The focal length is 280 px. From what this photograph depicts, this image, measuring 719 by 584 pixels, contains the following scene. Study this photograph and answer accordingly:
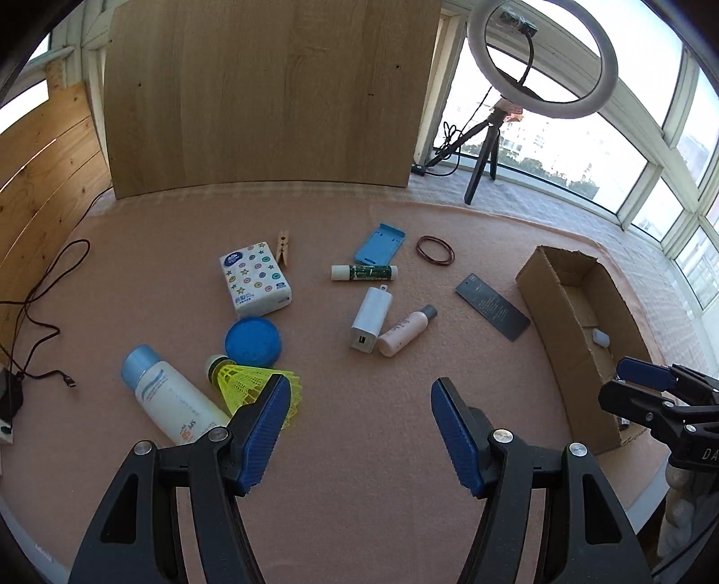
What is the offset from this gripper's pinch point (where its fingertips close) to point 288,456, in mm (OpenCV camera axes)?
(-55, 80, 55)

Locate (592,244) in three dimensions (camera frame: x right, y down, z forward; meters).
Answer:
(0.560, -0.151, 0.483)

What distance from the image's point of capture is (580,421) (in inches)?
8.10

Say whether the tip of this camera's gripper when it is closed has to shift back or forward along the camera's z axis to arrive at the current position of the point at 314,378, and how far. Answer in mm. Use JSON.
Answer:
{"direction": "forward", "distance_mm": 97}

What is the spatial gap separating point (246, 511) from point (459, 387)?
21.4cm

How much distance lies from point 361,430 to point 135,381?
0.20 meters

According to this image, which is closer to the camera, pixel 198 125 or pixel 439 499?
pixel 439 499

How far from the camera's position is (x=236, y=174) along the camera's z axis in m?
0.38

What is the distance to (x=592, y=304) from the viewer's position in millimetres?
332

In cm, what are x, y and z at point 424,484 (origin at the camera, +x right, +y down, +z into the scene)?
(5.1, 14.2, 18.4)

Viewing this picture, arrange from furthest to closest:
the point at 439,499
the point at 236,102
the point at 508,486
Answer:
the point at 236,102 → the point at 439,499 → the point at 508,486

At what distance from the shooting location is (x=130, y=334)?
21.4 centimetres

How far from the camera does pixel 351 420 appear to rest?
21.1 centimetres

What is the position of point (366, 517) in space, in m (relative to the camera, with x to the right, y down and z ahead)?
(0.004, 0.159, 0.165)

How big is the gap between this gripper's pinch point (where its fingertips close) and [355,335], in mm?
104

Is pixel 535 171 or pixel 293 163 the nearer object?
pixel 293 163

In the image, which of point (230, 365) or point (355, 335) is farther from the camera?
point (355, 335)

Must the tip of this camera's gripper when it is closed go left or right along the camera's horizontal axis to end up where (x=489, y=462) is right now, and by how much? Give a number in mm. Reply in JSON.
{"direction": "right", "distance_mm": 37}

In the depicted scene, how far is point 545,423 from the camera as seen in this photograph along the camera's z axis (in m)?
0.22

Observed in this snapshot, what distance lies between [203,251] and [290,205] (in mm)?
140

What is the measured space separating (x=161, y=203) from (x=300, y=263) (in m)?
0.29

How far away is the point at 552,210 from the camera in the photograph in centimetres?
54.4

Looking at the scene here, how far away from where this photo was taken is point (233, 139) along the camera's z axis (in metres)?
0.34

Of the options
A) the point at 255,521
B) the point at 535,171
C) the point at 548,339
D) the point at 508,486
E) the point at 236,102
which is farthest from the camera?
the point at 535,171

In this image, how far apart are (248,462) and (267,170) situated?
1.425 ft

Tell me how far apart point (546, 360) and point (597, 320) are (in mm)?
169

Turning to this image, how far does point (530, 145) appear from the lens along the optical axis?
532 millimetres
